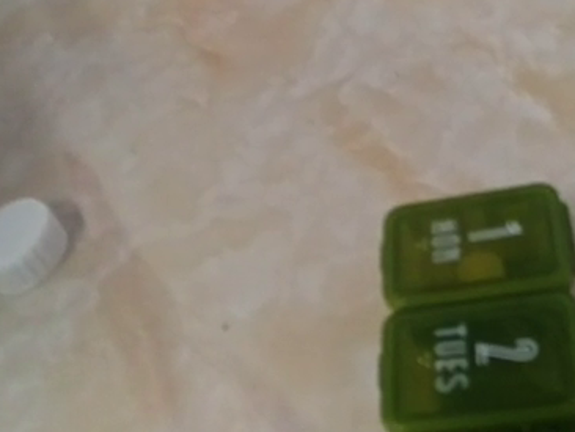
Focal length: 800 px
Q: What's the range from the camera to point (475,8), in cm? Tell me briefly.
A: The z-distance from the camera to point (475,8) is 26.4 centimeters.
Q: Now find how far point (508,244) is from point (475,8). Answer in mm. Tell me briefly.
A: Taking depth into account, point (475,8) and point (508,244) are 127 millimeters apart.
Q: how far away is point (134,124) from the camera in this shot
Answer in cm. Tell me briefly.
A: From the viewpoint of this photo, point (134,124) is 28.4 centimeters away.
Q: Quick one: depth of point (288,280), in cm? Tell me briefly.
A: The estimated depth of point (288,280) from the camera is 21.1 centimeters.
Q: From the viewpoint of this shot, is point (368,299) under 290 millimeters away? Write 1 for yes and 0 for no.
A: 1
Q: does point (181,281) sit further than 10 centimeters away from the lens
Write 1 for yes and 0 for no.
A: 1
